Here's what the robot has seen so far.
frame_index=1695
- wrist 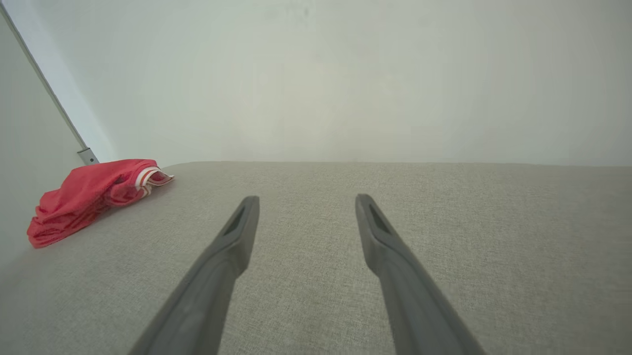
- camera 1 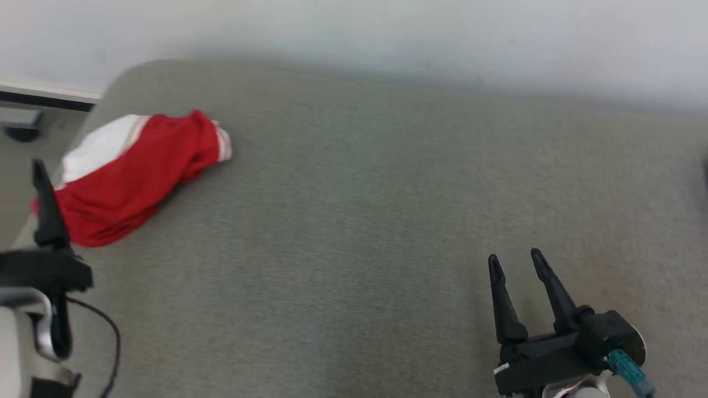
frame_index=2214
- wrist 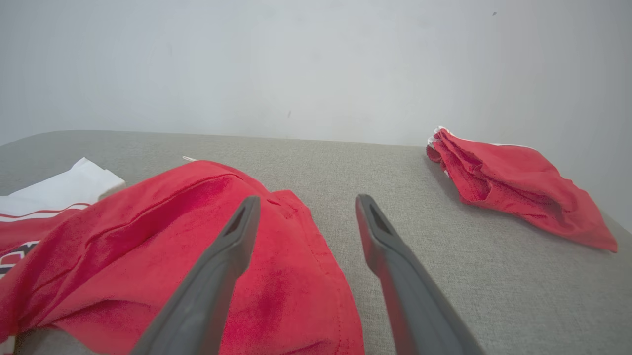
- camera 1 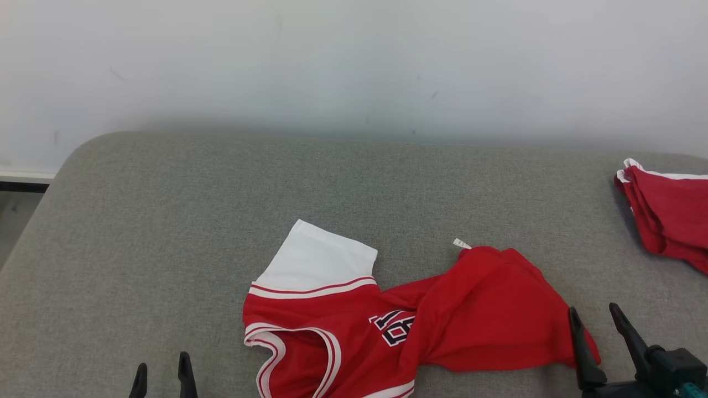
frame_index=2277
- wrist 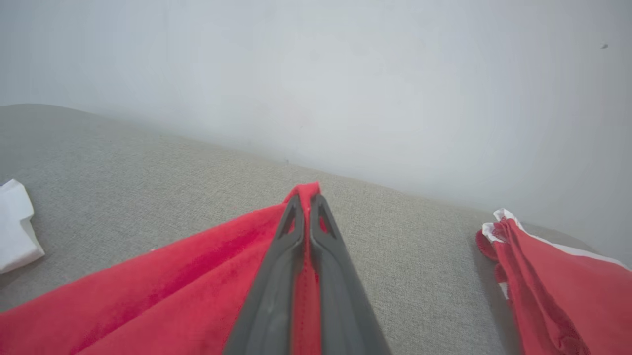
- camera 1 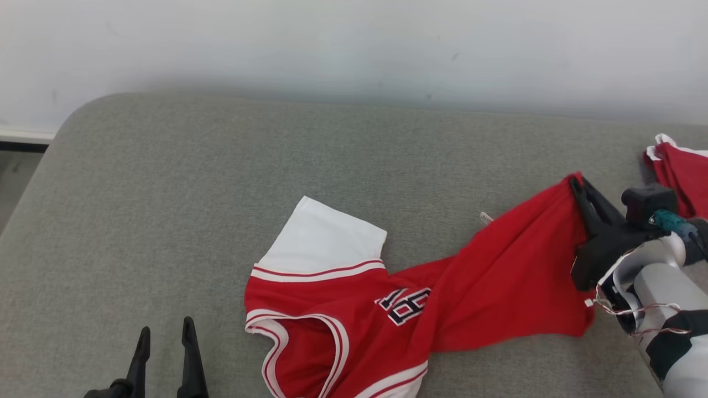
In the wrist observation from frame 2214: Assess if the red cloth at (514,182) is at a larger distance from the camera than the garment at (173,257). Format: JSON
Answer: {"value": true}
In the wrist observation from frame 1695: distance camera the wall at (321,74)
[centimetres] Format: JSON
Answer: {"value_cm": 49.8}
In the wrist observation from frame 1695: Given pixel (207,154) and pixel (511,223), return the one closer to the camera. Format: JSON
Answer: {"value": "pixel (511,223)"}
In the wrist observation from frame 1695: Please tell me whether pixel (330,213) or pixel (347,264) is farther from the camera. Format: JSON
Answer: {"value": "pixel (330,213)"}
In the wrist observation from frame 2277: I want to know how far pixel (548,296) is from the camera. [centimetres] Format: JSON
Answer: {"value_cm": 15.7}
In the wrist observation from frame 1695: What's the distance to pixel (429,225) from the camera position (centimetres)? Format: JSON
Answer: {"value_cm": 22.2}
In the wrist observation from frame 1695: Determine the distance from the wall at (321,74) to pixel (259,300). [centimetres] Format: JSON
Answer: {"value_cm": 45.8}
